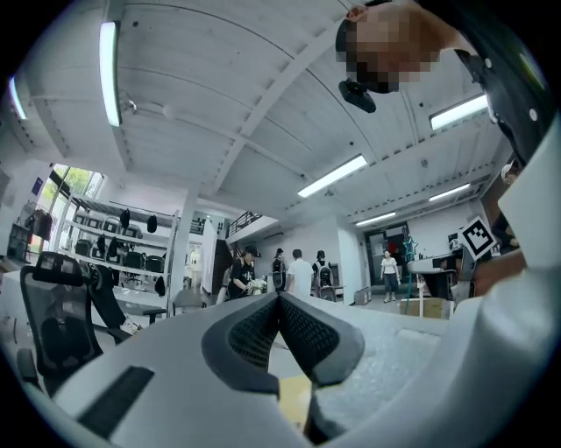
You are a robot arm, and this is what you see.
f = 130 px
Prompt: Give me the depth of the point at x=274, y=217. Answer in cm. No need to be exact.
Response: ~369 centimeters

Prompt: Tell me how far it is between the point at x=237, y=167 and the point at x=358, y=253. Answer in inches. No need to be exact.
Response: ~190 inches

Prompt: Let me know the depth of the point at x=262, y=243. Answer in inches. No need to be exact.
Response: ~246 inches

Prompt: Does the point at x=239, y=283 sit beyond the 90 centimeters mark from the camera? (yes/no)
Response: yes

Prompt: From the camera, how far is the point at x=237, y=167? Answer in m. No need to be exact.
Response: ~2.22 meters

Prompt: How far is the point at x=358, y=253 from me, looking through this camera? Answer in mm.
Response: ~4432 millimeters

